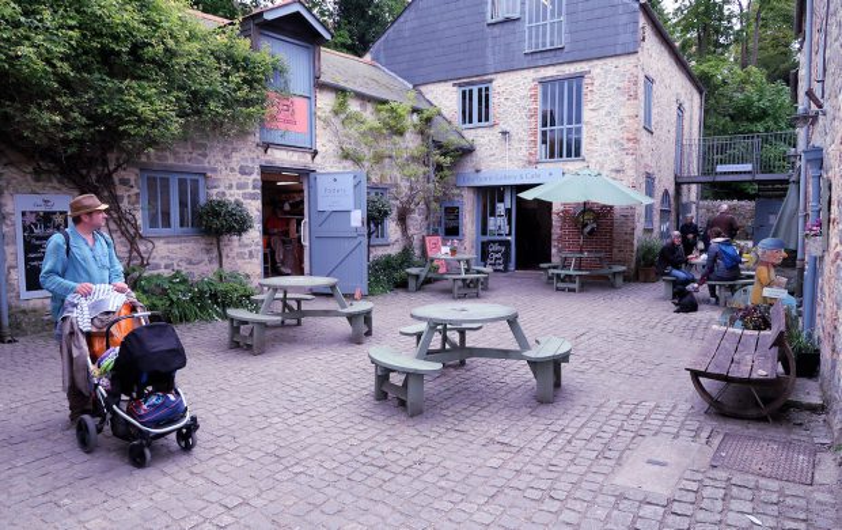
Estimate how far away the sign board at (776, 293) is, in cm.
588.3
